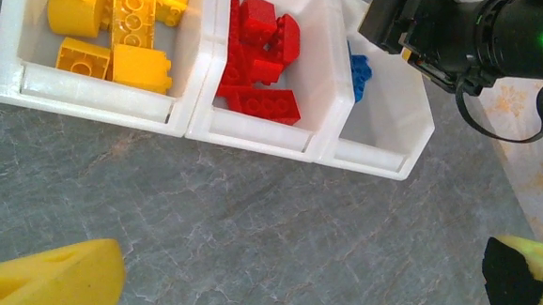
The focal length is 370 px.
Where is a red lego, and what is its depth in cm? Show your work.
Location: (274, 105)
Edges: (228, 105), (297, 108)
Span in pixels = √((297 − 228)² + (108 − 105)²) = 69 px
Physical span ≈ 6.7 cm
Depth = focal length × physical span ÷ span in pixels = 370 × 6.7 ÷ 69 = 35.9 cm
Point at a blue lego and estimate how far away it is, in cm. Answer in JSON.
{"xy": [360, 68], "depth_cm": 44.5}
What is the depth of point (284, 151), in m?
0.320
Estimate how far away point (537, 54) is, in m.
0.220
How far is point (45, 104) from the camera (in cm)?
23.3
